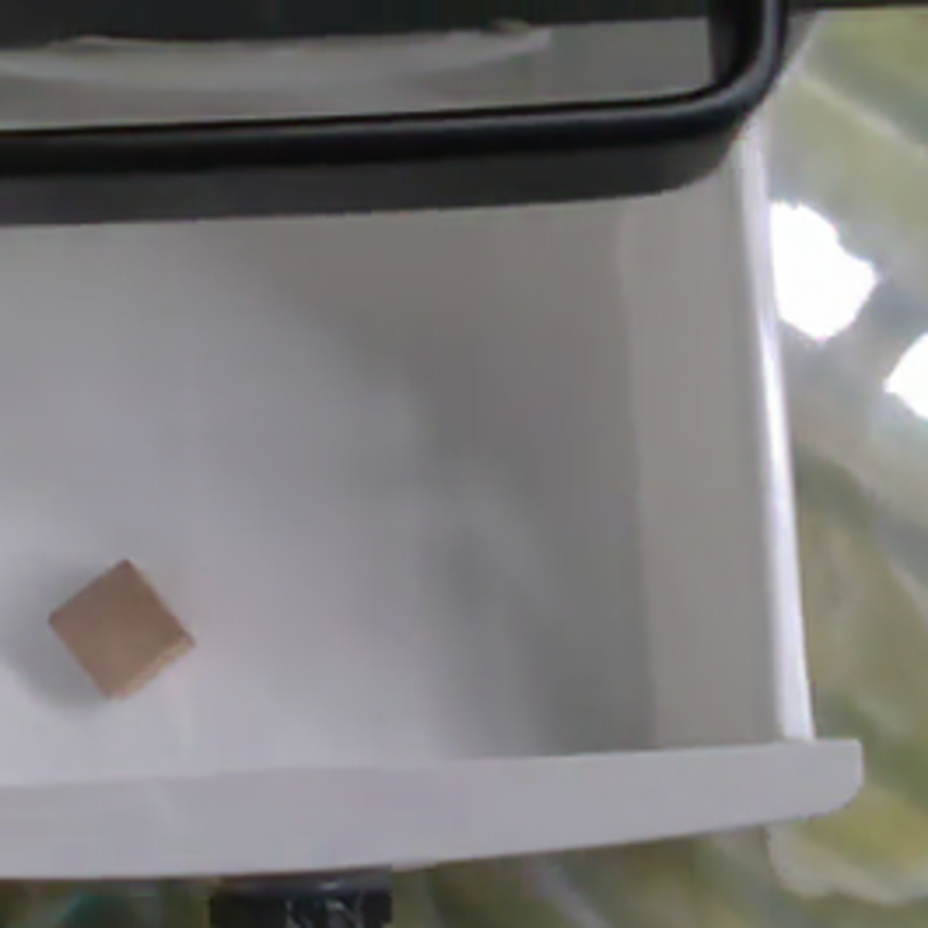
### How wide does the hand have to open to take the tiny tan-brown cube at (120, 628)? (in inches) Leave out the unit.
0.7

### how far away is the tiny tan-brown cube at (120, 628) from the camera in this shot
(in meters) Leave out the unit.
0.285

